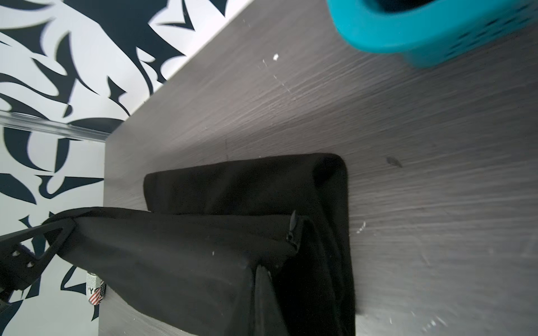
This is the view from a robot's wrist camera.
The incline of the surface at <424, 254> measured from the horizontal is 0°.
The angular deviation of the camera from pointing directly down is 35°.
